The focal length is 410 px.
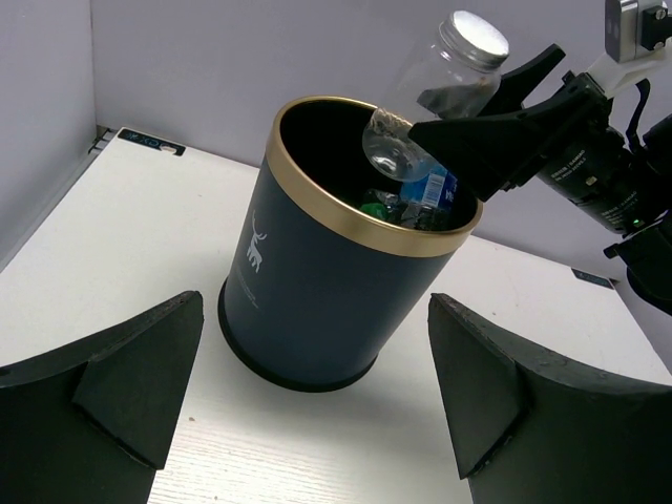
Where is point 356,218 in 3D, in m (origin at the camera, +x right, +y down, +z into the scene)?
(0.022, -0.029, 0.322)

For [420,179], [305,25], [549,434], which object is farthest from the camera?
[305,25]

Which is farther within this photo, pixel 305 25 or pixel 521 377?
pixel 305 25

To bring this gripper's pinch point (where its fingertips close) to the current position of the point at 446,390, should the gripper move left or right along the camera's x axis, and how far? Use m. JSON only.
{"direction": "right", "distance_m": 0.041}

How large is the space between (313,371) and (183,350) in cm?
35.4

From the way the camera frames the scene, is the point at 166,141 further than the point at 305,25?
Yes

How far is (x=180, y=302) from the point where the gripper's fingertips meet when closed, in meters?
0.046

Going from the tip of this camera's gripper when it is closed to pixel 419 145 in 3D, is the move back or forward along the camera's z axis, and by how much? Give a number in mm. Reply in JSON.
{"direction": "forward", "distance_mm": 173}

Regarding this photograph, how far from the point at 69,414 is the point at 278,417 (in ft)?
1.369

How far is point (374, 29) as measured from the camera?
0.616 m

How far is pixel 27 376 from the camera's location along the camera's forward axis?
7.2 centimetres

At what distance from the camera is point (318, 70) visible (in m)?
0.660

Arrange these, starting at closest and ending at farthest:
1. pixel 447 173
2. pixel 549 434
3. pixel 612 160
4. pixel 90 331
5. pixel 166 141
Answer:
pixel 549 434
pixel 612 160
pixel 447 173
pixel 90 331
pixel 166 141

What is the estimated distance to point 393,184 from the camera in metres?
0.528

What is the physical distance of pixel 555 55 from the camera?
1.104 feet

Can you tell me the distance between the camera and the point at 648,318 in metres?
0.898

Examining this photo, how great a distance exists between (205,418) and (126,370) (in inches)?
14.91

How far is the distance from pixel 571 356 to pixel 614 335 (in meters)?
0.167

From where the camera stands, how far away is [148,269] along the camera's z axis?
54.1 cm

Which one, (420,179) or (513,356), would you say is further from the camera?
(420,179)

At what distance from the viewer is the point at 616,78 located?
0.948 ft

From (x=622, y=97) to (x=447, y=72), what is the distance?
0.574 m

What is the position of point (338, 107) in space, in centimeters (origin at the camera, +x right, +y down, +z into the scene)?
(1.2, -16.7, 46.3)

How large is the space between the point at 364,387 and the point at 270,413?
0.130m

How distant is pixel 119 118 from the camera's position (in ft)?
2.353

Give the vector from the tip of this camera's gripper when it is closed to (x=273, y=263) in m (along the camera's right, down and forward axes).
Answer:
(-0.046, -0.010, 0.242)

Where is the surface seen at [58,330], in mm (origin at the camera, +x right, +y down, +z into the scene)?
(-295, 81, 446)
